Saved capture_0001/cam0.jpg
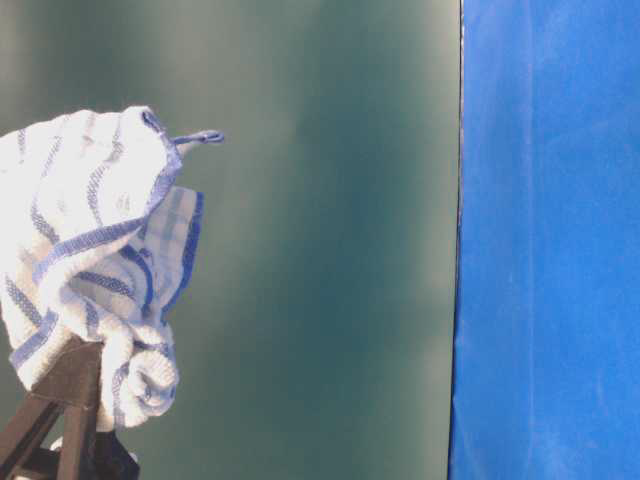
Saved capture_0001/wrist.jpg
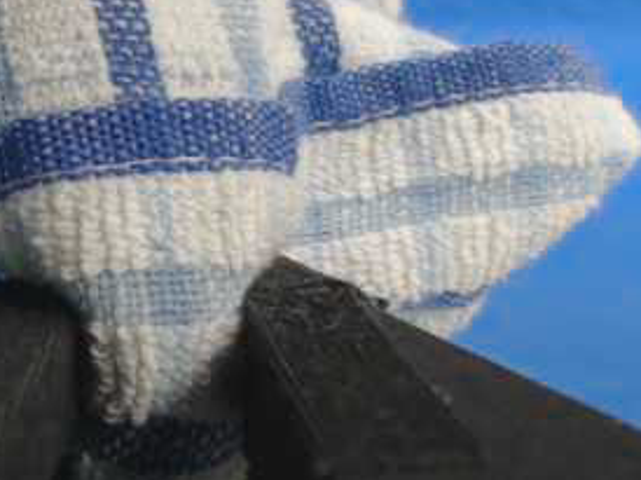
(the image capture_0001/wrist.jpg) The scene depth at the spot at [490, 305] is 54.1 centimetres.
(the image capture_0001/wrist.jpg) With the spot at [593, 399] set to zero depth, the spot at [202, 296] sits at -38.2 centimetres.
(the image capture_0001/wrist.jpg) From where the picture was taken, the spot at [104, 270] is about 13.0 centimetres away.
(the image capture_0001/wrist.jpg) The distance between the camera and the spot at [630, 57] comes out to 65.1 centimetres.
